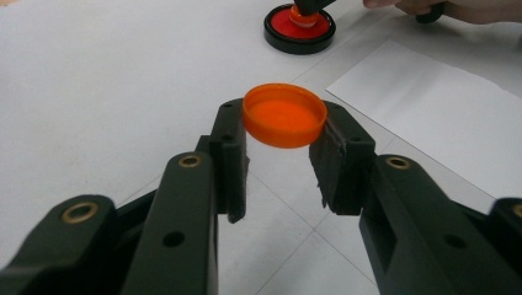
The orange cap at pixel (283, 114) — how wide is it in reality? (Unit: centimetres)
To grasp the orange cap at pixel (283, 114), the gripper must open about 3.2 cm.
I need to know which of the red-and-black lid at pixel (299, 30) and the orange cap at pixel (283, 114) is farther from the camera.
Measured from the camera, the farther of the red-and-black lid at pixel (299, 30) and the orange cap at pixel (283, 114) is the red-and-black lid.
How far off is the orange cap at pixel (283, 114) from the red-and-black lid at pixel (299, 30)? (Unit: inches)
The distance from the red-and-black lid at pixel (299, 30) to the orange cap at pixel (283, 114) is 6.8 in.
